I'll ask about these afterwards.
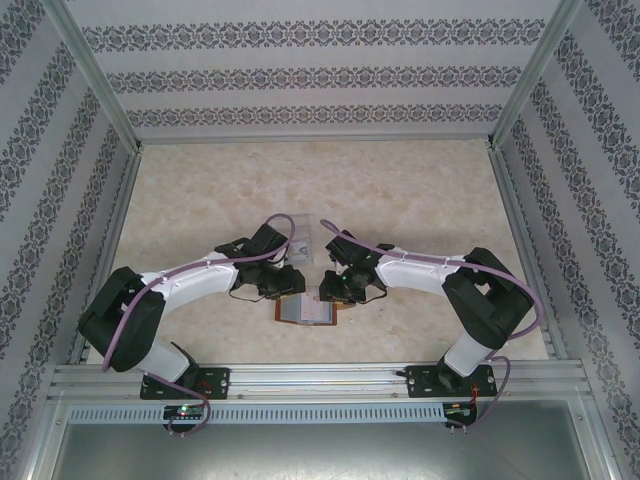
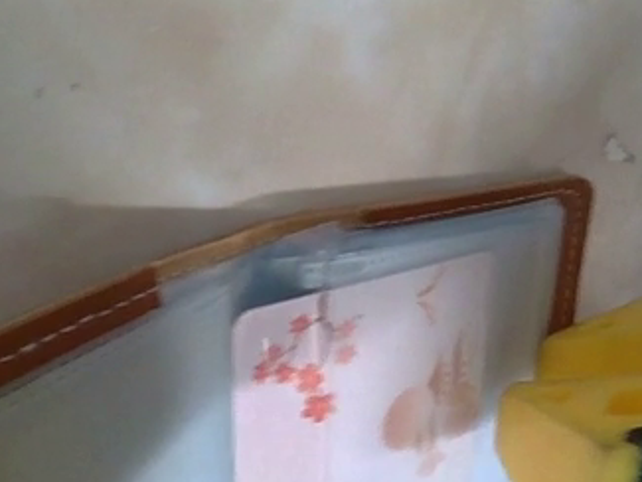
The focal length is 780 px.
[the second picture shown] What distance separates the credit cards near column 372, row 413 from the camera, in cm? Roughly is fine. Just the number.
13

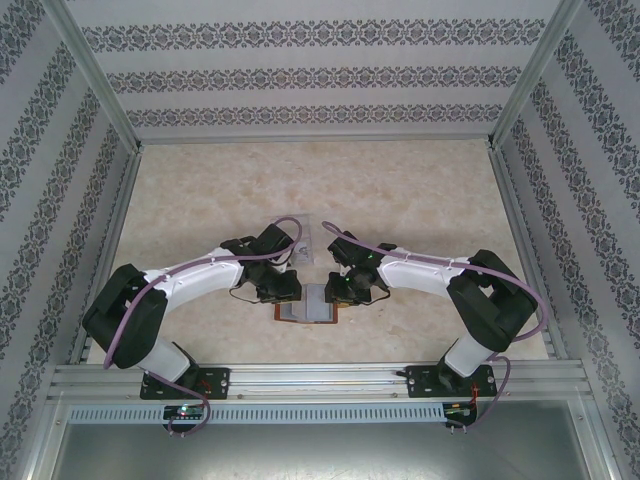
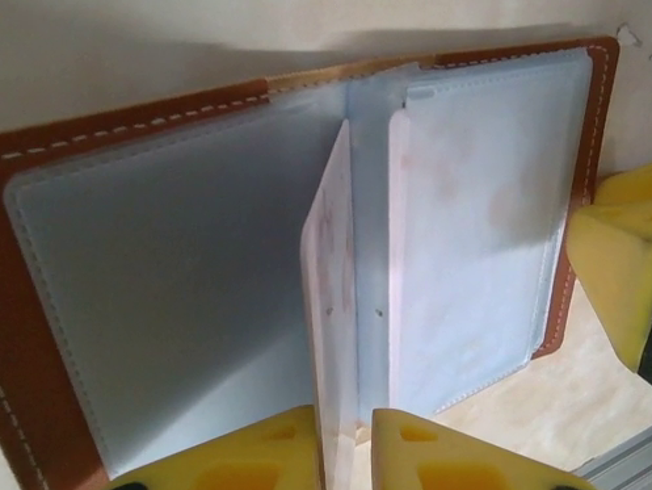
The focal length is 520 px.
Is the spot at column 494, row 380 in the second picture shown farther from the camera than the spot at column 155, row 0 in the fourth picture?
yes

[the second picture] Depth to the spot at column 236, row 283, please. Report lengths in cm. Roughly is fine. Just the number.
12

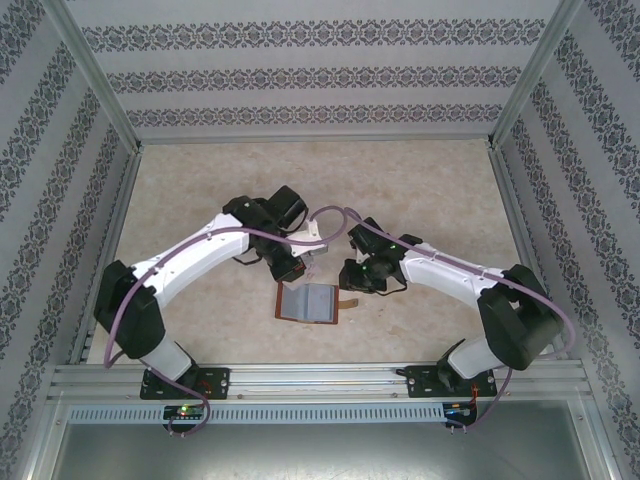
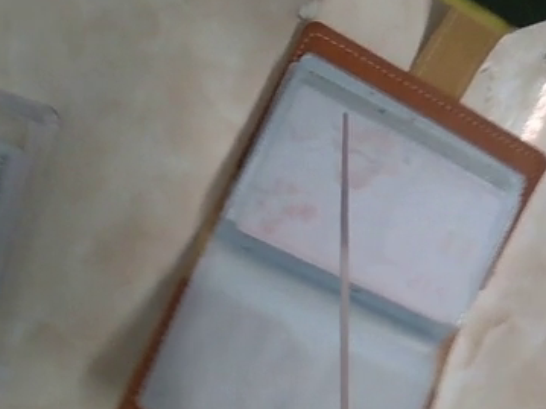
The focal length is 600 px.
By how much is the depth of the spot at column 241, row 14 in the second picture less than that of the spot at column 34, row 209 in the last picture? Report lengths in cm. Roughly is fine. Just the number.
10

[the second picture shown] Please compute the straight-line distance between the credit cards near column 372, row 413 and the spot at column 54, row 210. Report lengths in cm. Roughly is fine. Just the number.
6

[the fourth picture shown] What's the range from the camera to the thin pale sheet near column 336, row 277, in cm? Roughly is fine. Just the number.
10

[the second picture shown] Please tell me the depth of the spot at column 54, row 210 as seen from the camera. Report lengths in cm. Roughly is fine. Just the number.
11

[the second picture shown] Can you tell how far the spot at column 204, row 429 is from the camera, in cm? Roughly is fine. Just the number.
12

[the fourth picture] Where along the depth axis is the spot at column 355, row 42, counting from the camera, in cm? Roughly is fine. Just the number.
11

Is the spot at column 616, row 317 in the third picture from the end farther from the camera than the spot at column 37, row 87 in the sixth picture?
no

